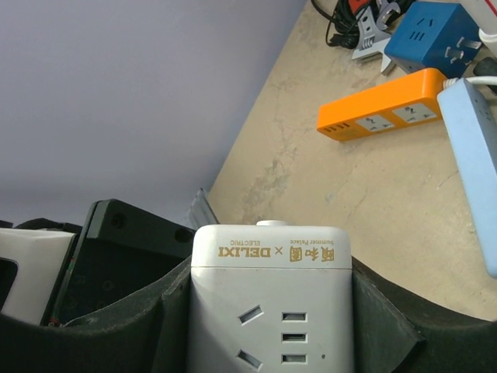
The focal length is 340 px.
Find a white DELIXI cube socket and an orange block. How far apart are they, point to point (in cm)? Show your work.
White DELIXI cube socket: pixel (270, 303), depth ≈ 9.9 cm
Orange block: pixel (396, 105), depth ≈ 33.7 cm
Gap across the image ≈ 17.0 cm
Depth gap = 33.7 − 9.9 = 23.8 cm
Straight-line distance = √(gap across the image² + depth gap²) = √(17.0² + 23.8²) = 29.2 cm
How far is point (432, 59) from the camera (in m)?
0.317
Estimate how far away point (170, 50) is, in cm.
61.8
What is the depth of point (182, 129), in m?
0.686
